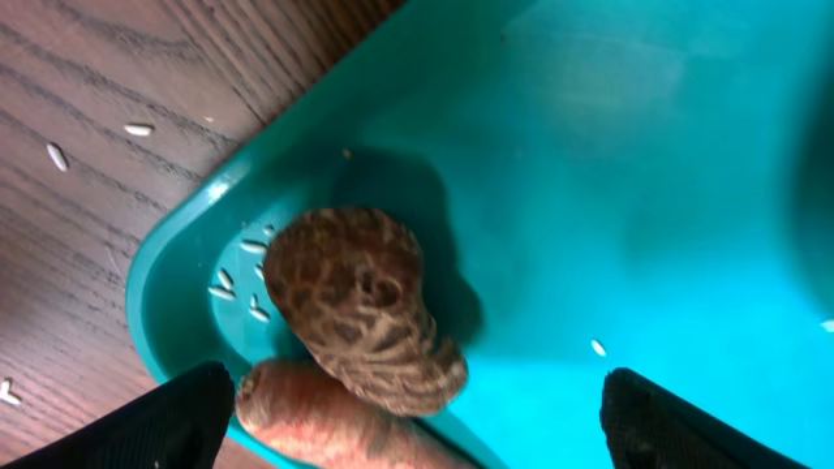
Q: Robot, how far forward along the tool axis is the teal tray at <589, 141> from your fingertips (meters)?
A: Roughly 0.033 meters.
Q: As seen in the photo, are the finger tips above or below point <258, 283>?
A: Below.
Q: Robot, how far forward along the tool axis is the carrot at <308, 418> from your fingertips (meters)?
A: Roughly 0.011 meters.
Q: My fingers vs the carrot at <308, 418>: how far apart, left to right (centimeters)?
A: 2.9 centimeters left.
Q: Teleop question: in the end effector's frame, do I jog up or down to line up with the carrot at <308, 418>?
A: Down.
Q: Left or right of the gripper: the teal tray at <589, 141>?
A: Right.
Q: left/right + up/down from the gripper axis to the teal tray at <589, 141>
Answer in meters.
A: 0.043 meters right, then 0.047 meters up.
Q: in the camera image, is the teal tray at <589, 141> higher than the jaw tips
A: Yes.
